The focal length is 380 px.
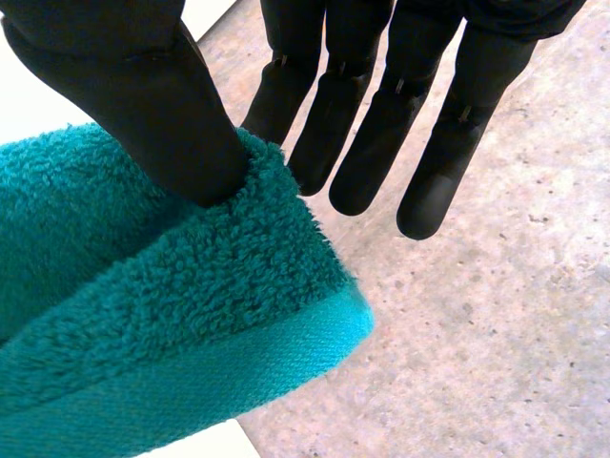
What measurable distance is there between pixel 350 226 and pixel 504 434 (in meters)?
0.37

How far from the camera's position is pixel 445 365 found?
0.54 meters

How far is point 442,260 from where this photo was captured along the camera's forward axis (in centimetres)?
57.7

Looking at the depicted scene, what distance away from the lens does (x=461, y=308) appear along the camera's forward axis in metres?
0.55

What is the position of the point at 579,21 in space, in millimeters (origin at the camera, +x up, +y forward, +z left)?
(326, 594, -442)

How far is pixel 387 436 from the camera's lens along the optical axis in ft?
1.79

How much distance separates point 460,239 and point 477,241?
23 millimetres

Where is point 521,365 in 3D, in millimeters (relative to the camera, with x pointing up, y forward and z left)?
(-193, 513, -304)

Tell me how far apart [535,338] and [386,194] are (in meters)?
0.30

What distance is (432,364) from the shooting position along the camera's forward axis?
0.55 metres

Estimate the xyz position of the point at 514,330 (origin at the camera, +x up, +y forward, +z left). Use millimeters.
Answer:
(-148, 525, -300)

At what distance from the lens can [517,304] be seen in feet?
1.74

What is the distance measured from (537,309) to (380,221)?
255 mm

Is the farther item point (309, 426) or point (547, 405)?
point (309, 426)

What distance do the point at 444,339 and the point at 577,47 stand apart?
499mm

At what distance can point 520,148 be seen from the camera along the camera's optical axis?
1.893 ft

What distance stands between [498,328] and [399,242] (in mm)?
187

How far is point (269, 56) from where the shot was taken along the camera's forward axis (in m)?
0.77

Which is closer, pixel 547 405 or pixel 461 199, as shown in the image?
pixel 547 405

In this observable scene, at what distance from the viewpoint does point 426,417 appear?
0.54 m
